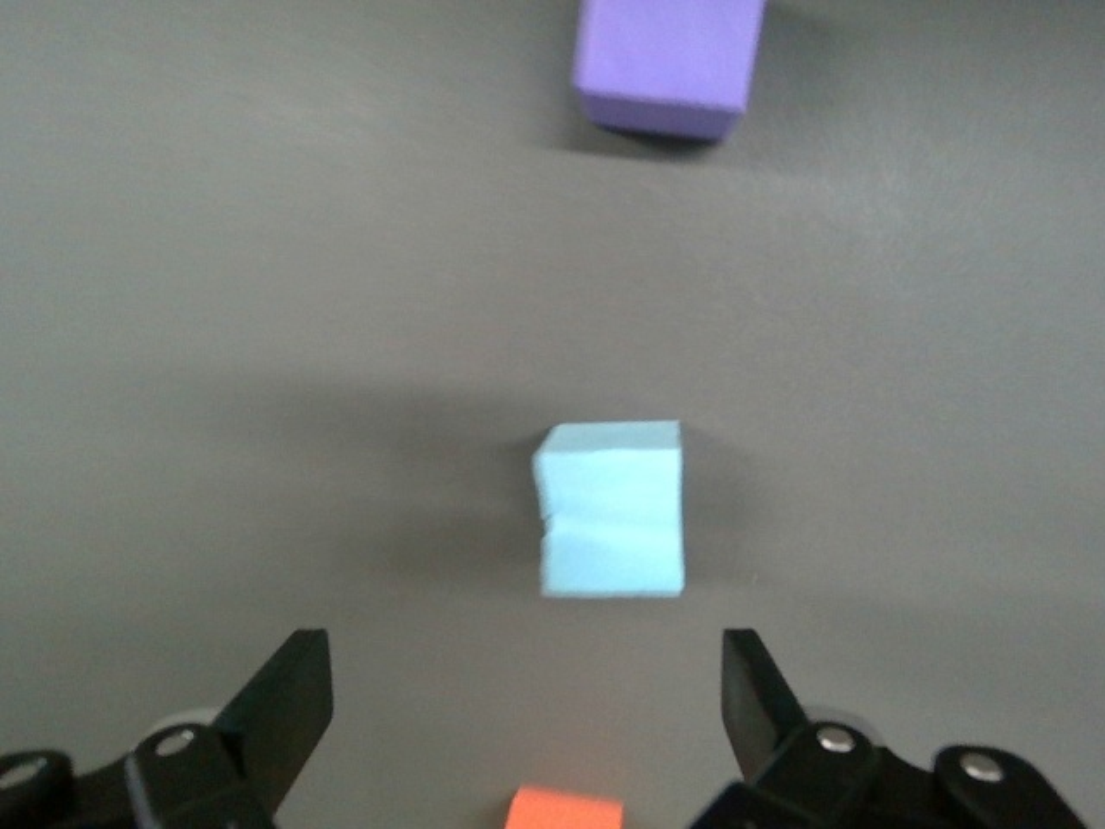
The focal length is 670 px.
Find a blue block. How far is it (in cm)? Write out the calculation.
Location: (610, 513)
Opposite edges: (542, 511), (681, 508)
Span in the image = √((681 − 542)² + (511 − 508)²) = 139 px
Physical span ≈ 5.8 cm
Distance = focal length × physical span ÷ span in the image = 670 × 5.8 ÷ 139 = 28.0 cm
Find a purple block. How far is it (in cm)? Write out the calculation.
Location: (669, 59)
Opposite edges: (576, 55), (751, 73)
Span in the image = √((751 − 576)² + (73 − 55)²) = 176 px
Physical span ≈ 6.4 cm
Distance = focal length × physical span ÷ span in the image = 670 × 6.4 ÷ 176 = 24.4 cm
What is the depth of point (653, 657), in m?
0.351
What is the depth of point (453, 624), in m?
0.362
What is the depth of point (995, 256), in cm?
29.1
